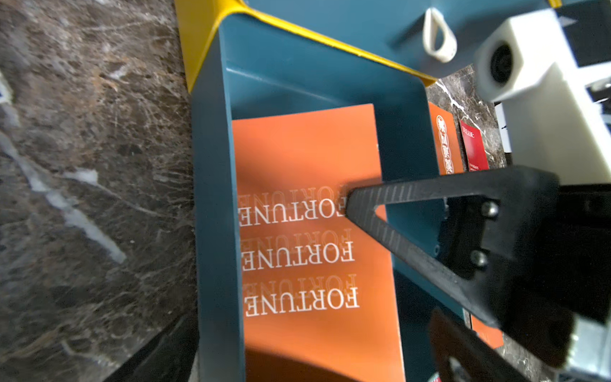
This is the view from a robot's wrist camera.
What depth would a depth sensor at the camera report for point column 45, row 157 (inches)? Answer in JSON. -> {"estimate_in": 4.3}
What depth would a depth sensor at the camera report for point column 338, row 163 (inches)? Answer in JSON. -> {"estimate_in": 4.8}
What depth would a depth sensor at the camera report for point column 142, row 66 (inches)? Answer in JSON. -> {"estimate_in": 5.5}
What depth would a depth sensor at the camera report for point column 93, row 137 (inches)? Answer in JSON. -> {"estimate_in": 4.8}
What depth would a depth sensor at the camera report for point column 347, row 377 (inches)? Answer in JSON. -> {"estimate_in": 4.7}
